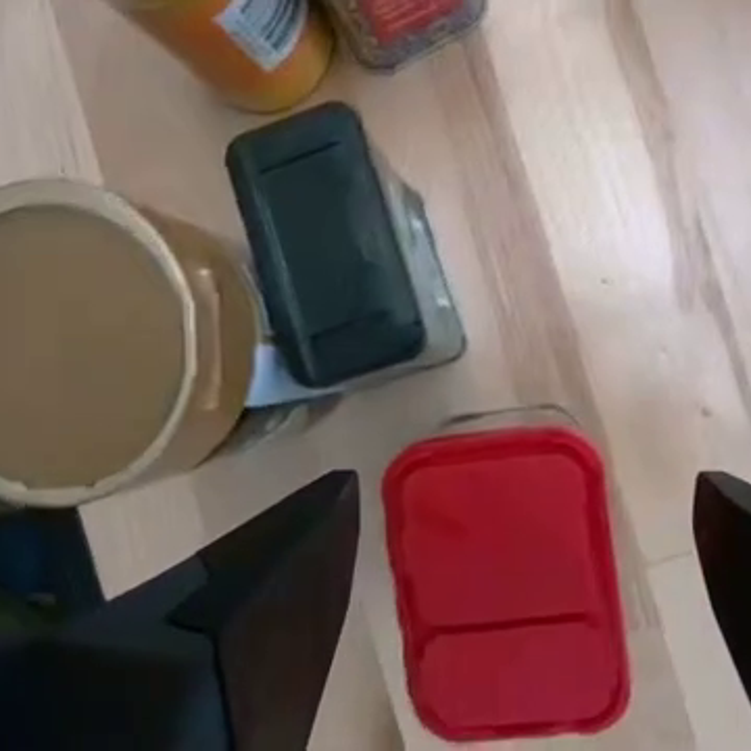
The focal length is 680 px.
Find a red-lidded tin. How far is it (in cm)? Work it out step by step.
Position in the image: (497, 530)
Opposite edges: (397, 588), (614, 565)
Apparent size = √((614 - 397)² + (588 - 565)²) = 218 px
Physical size ≈ 4.6 cm
Depth = focal length × physical size / apparent size = 680 × 4.6 / 218 = 14.3 cm
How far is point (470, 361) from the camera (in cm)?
22.1
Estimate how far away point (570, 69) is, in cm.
21.4
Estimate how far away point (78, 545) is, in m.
0.240
